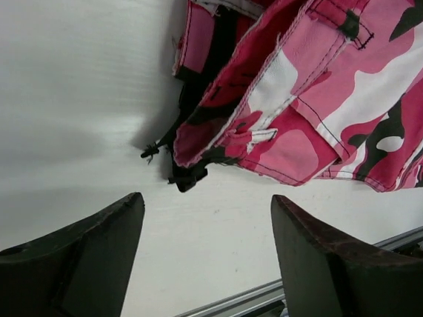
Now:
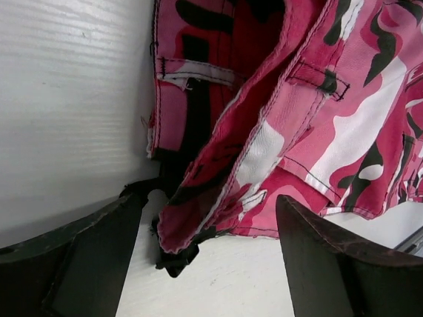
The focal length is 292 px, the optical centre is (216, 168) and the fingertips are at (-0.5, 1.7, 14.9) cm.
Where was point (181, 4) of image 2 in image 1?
out of view
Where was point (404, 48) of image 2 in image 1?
out of view
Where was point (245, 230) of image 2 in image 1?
[252, 165]
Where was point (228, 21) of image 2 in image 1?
out of view
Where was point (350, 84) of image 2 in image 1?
[374, 33]
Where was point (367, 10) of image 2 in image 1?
out of view
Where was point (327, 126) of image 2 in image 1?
[346, 77]
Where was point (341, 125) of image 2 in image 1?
[362, 81]
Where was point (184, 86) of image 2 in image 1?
[214, 12]
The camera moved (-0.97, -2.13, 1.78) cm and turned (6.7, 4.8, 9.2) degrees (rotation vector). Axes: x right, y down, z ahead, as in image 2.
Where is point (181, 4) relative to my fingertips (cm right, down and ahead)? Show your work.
In image 1: out of view, so can't triangulate
Depth by eye: about 13.0 cm
Right of the camera = (x - centre x) * depth / focal length = (181 - 216) * 13.0 / 292 = -1.6 cm
Down from the camera = (y - centre y) * depth / focal length = (4 - 168) * 13.0 / 292 = -7.3 cm
Offset = (right, down, depth) - fingertips = (-1.6, -7.3, 13.0) - (-0.5, 1.7, 14.9) = (-1.1, -9.0, -1.9) cm
Is that point where the fingertips would close? no
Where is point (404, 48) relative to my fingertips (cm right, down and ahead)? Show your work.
In image 1: out of view, so can't triangulate
Depth by eye: about 19.2 cm
Right of the camera: about 12.5 cm
Down from the camera: about -8.0 cm
Offset = (right, down, depth) - fingertips = (12.5, -8.0, 19.2) - (-0.5, 1.7, 14.9) = (13.0, -9.7, 4.3) cm
Is that point where the fingertips would close? no
